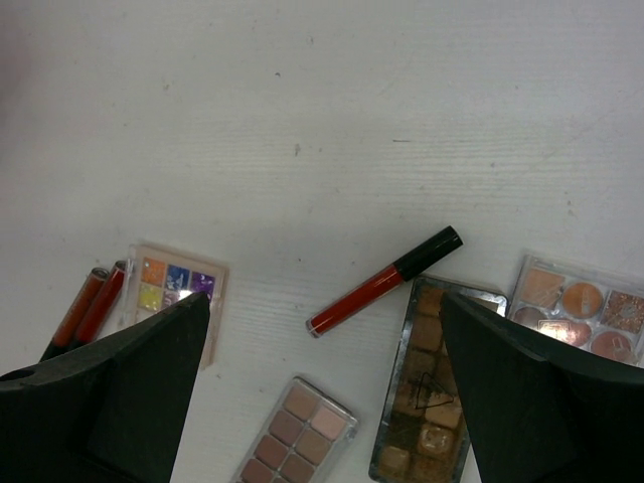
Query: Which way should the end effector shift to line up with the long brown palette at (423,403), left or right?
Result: My answer: right.
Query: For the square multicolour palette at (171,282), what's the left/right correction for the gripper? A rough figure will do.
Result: It's 10 cm to the left.
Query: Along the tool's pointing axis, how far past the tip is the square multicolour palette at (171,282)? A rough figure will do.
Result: 8 cm in the pointing direction.
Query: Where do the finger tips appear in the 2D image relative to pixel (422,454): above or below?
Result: The finger tips appear above pixel (422,454) in the 2D image.
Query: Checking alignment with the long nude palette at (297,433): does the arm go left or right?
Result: Going by the photo, left.
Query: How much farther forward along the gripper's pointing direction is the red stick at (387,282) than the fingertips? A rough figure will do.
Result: 5 cm from the fingertips.
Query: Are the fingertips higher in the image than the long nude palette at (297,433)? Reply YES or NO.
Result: YES.
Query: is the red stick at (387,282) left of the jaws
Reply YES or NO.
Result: NO
